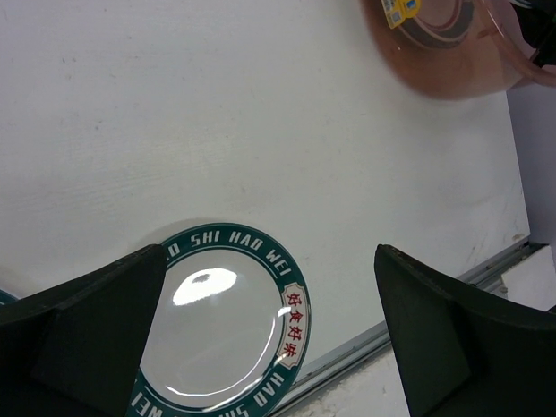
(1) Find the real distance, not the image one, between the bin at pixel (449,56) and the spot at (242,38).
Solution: Approximately 10.3 inches
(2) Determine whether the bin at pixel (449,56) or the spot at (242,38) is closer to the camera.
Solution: The spot at (242,38)
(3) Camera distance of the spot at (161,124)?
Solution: Approximately 12.7 inches
